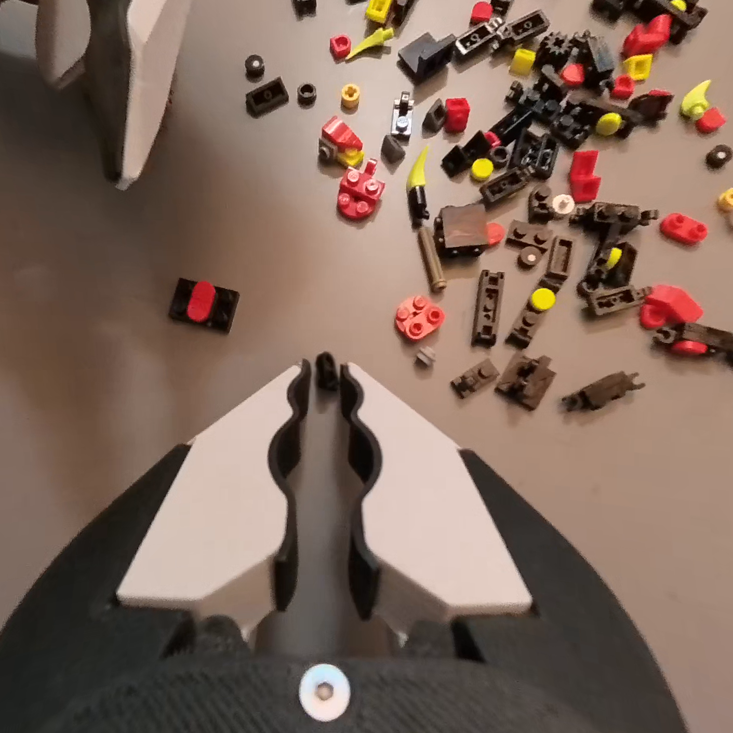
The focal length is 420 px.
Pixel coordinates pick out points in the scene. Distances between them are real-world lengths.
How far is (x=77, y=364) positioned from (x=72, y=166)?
85 millimetres

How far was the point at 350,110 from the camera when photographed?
7.28 inches

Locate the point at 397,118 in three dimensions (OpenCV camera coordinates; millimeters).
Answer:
(10, -98, 180)

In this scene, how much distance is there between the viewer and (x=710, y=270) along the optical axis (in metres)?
0.178

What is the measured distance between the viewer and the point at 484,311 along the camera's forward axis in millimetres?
166

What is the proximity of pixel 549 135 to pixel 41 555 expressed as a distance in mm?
252

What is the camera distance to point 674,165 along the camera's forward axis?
0.187 metres

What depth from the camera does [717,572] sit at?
5.99 inches

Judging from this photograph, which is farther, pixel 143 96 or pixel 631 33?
pixel 631 33

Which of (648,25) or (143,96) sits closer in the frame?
(143,96)

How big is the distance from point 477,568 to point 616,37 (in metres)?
0.229

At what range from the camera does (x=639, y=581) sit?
150mm

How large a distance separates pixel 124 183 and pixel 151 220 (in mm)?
91

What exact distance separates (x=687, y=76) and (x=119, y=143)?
0.731 ft

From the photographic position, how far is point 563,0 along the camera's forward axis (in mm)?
202

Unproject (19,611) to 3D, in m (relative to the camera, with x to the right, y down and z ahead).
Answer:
(-0.051, 0.036, 0.054)

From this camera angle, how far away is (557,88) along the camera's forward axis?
0.604 feet

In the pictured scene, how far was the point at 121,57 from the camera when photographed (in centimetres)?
8.3

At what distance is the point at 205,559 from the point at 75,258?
0.504ft

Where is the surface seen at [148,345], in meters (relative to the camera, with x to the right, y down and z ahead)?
(-0.086, -0.007, 0.157)
